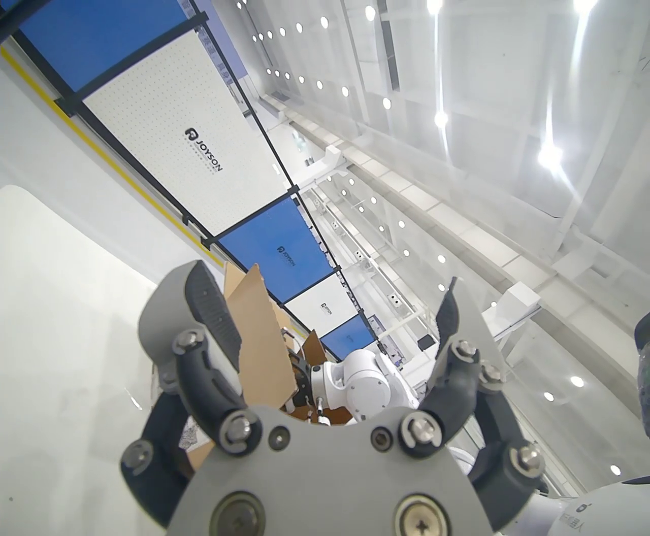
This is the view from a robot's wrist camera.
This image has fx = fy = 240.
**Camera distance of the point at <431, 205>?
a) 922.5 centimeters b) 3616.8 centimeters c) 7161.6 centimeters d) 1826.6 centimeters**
a

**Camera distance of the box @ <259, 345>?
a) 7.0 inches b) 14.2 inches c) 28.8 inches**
b

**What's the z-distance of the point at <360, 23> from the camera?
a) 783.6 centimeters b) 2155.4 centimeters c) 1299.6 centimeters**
a

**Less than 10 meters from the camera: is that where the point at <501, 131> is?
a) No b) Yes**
b

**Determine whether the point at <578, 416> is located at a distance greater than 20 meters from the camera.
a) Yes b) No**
b

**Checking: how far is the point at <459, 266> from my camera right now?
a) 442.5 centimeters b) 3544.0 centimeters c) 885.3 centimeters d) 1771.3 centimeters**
c

